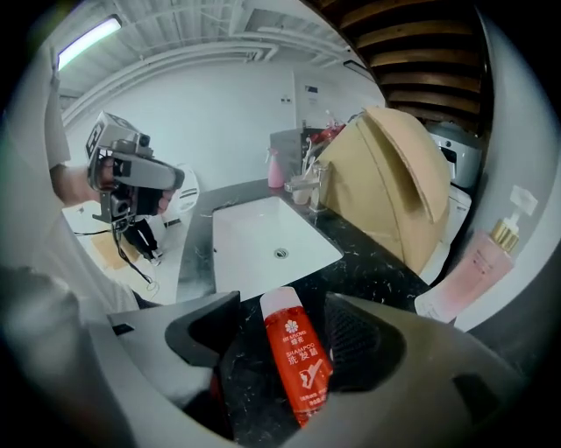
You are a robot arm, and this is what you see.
1. I wonder if the point at 266,345 is further away from the camera than the point at 194,226.
no
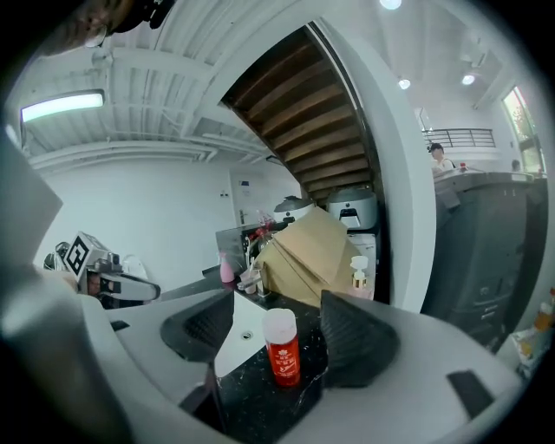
2. I wonder if the point at 230,184 is further away from the camera than the point at 355,153.
yes
